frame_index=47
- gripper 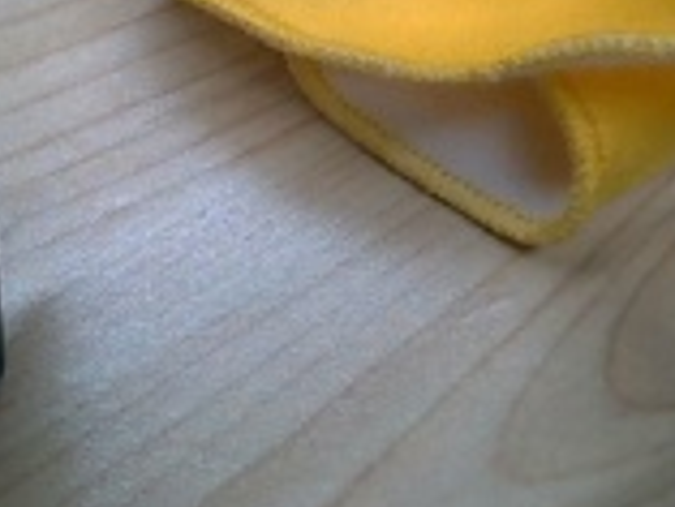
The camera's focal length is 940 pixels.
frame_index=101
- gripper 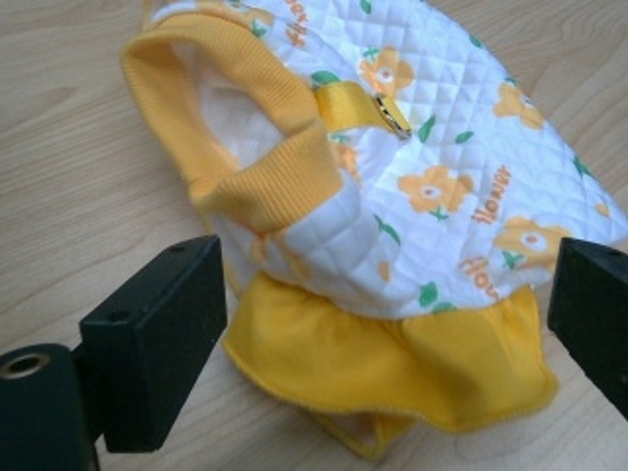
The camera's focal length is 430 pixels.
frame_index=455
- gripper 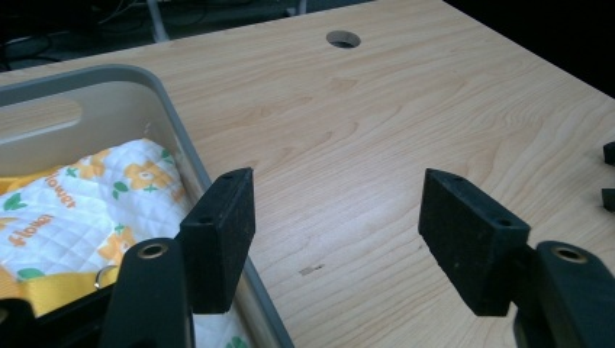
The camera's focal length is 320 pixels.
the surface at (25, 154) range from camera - 22.2 centimeters
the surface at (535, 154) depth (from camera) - 33.2 centimeters
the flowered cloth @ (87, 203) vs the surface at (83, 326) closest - the surface at (83, 326)
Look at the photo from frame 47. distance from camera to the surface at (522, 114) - 10.9 centimeters
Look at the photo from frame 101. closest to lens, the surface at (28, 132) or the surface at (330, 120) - the surface at (330, 120)
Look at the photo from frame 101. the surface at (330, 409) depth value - 12.6 centimeters
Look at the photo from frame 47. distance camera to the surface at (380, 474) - 10.0 centimeters
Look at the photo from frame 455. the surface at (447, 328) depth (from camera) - 21.6 centimeters
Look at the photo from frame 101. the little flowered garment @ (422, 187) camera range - 17.7 centimeters
